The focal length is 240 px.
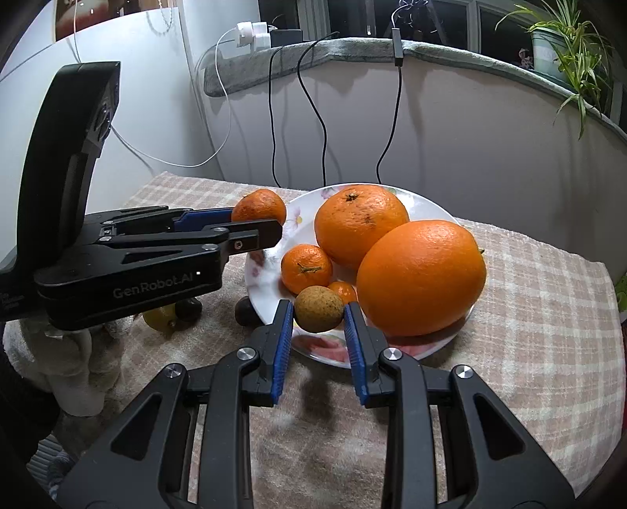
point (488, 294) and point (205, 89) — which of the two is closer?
point (488, 294)

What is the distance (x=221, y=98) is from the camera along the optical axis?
1.423 feet

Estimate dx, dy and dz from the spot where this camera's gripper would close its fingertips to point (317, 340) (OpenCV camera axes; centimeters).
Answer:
(0.0, 1.8, 0.6)

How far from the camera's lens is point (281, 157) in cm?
49.8

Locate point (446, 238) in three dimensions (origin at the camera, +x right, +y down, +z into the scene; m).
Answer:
(0.065, -0.005, 0.108)

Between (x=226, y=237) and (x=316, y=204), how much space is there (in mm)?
128

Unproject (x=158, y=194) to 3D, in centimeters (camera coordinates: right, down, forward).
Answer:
(-27.8, -9.5, 35.5)

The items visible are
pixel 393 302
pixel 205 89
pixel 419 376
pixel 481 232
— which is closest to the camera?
pixel 419 376

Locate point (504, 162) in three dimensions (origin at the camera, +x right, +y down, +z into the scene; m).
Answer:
(0.319, -0.144, 0.296)

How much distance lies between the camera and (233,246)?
4.88 inches

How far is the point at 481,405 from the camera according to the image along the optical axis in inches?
1.92

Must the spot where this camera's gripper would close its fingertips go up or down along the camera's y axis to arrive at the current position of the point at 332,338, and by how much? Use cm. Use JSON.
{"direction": "down", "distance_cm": 1.8}

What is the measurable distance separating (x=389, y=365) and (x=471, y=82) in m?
0.392

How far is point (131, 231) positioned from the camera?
0.122m

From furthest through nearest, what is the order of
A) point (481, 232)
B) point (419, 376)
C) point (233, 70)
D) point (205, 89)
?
point (205, 89), point (233, 70), point (481, 232), point (419, 376)

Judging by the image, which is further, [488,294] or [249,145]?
[249,145]

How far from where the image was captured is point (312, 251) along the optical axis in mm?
164

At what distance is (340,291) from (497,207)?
39.2cm

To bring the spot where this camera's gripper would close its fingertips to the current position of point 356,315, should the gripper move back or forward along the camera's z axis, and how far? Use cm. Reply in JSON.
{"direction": "back", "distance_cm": 2.3}

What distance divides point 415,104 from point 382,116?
6.1 cm

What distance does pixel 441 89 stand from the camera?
27.4 centimetres

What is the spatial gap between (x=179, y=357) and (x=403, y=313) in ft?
0.548

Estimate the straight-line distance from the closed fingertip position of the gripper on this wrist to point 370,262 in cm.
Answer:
4.0

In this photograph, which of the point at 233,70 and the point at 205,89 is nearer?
the point at 233,70

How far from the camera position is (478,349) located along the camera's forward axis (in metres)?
0.136

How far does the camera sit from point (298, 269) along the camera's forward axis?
16.1cm

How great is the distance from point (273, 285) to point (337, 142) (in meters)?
0.343
